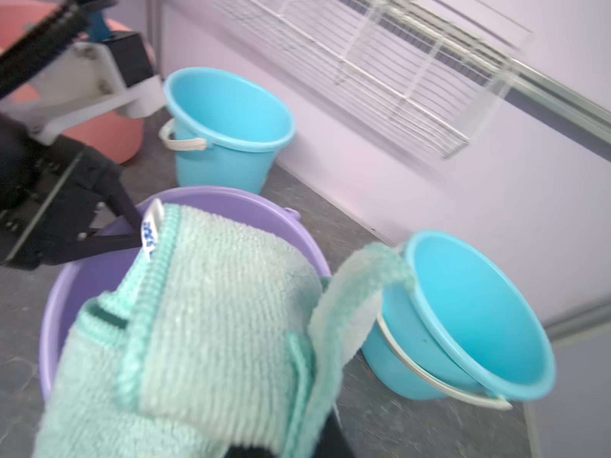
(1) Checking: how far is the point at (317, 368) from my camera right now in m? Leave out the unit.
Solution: 0.065
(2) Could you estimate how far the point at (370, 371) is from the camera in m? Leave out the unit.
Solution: 0.444
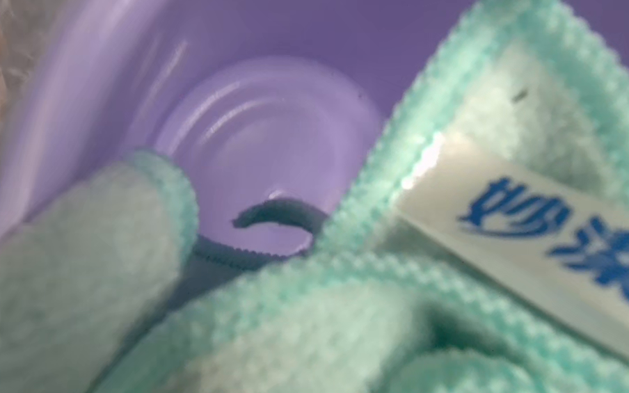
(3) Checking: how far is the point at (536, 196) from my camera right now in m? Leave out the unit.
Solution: 0.065
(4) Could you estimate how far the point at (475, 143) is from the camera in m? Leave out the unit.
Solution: 0.068
